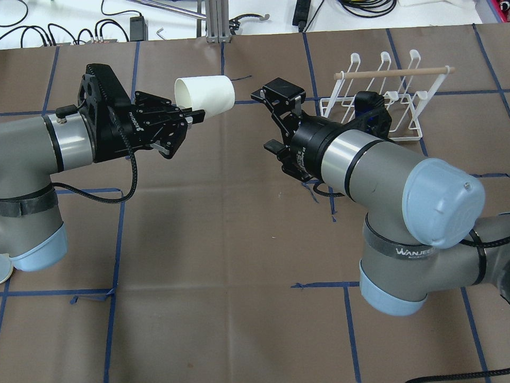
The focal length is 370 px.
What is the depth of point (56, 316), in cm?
77.7
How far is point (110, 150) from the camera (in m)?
0.501
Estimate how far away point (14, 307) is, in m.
0.795
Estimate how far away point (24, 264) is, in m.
0.489
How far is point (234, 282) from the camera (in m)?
0.792
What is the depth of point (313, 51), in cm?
103.8
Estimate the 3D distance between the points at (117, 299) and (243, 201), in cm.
35.0
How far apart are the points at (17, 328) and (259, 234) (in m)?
0.549
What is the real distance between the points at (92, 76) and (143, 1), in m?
0.928
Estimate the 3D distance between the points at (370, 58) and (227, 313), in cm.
78.1
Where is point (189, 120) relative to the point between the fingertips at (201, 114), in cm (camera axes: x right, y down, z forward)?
-1.6, 1.7, -3.6
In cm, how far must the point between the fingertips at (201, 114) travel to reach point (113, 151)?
16.3
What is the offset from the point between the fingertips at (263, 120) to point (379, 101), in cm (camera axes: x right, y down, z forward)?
13.1, -0.1, -12.3
